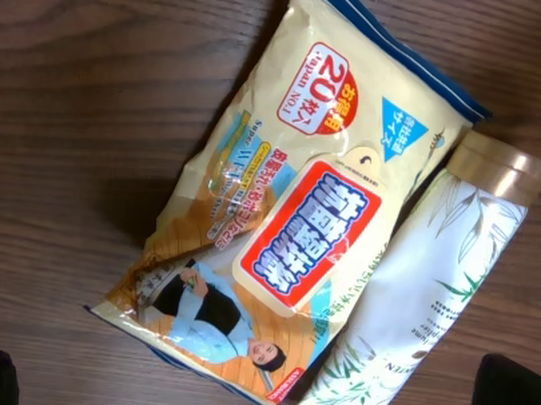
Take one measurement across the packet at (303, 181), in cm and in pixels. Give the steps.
Real size ≈ 19.7 cm
Edges: (184, 367), (394, 42)
Size in the image = √((394 - 184)² + (367 - 42)²) = 387 px
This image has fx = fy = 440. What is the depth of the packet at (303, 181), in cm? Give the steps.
Depth = focal length × real size / size in the image = 440 × 19.7 / 387 = 22.4 cm
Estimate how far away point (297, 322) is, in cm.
24.8
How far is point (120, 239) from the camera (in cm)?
26.1
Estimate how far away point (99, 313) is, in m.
0.21
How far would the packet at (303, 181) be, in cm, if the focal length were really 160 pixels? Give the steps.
Depth = focal length × real size / size in the image = 160 × 19.7 / 387 = 8.1 cm
